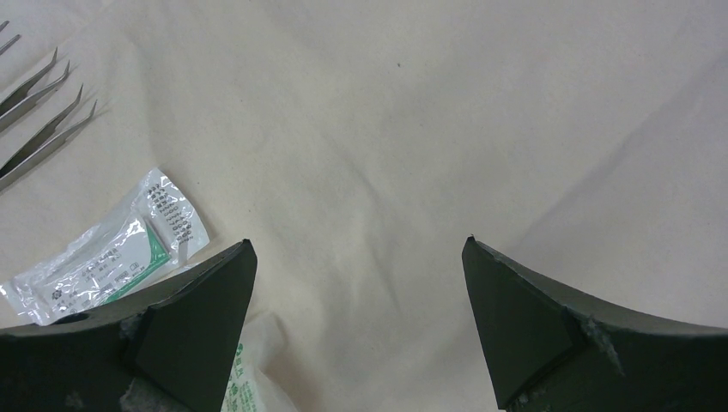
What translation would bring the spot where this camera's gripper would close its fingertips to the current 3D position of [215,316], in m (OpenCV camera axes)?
(-0.041, 0.015, -0.041)

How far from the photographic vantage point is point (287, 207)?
239 millimetres

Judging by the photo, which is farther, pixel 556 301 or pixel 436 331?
pixel 436 331

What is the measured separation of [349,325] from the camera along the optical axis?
23.8 centimetres

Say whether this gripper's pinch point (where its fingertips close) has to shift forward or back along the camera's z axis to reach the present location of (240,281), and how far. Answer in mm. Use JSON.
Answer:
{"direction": "back", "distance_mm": 19}

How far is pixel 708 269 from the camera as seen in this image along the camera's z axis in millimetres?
244

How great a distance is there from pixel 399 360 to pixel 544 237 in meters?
0.124

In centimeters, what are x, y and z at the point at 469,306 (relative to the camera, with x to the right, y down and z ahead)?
(6.9, 6.4, 24.0)

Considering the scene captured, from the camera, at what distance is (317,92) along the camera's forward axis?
9.54 inches

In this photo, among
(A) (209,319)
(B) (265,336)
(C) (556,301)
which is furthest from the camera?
(B) (265,336)

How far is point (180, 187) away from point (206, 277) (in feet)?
0.516

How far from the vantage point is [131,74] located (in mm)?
240

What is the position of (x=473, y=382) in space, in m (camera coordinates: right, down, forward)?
(0.072, 0.113, 0.238)

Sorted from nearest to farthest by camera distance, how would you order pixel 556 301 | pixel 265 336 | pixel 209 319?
1. pixel 556 301
2. pixel 209 319
3. pixel 265 336

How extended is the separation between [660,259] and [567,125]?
0.354ft

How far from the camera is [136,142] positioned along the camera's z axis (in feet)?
0.782

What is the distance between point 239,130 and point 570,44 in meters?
0.227

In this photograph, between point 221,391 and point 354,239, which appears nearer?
point 221,391

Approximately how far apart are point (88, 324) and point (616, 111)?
0.296 m

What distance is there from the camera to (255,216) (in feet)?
0.782

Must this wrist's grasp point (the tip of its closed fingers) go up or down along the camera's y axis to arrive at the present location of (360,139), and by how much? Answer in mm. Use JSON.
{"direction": "up", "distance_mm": 61}

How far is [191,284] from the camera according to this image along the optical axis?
9.7 centimetres

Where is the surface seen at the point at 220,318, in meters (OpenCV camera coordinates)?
(-0.043, 0.033, 0.112)

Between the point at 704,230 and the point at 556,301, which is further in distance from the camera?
the point at 704,230

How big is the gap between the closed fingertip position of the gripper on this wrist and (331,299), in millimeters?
100

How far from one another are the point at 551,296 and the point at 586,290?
188mm

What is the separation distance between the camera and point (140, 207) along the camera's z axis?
9.24 inches
